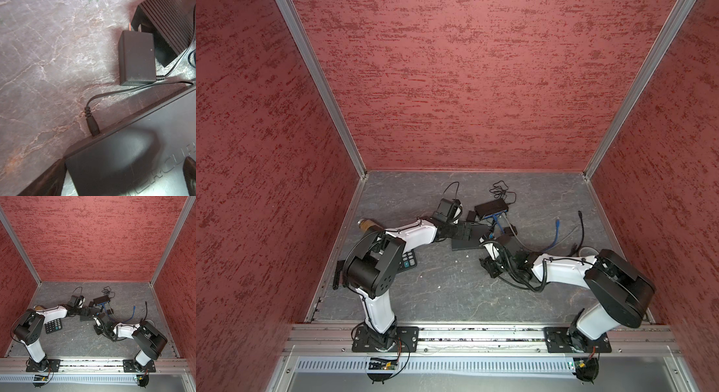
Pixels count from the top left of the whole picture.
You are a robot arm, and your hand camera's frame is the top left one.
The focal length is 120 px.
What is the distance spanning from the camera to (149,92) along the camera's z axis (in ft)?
0.447

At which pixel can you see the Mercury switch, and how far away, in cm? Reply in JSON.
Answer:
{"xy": [158, 134], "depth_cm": 10.4}

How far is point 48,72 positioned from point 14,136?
62 millimetres

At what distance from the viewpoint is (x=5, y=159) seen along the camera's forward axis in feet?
0.413

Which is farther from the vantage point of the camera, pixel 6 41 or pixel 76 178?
pixel 6 41

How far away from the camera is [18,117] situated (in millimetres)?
130

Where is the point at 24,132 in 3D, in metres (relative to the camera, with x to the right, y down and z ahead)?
(-0.065, 0.029, 0.128)

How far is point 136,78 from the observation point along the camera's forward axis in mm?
112

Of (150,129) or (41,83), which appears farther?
(41,83)

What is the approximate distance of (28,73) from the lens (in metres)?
0.134

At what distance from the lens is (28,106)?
13.1cm

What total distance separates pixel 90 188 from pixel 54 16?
0.159 metres

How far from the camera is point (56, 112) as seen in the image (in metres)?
0.131

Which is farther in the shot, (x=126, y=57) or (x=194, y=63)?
(x=194, y=63)

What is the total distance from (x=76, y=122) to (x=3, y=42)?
9.9cm

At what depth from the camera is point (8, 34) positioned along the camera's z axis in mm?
137

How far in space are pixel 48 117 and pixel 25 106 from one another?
0.022 m

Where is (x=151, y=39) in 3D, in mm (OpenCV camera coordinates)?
(56, -57, 116)
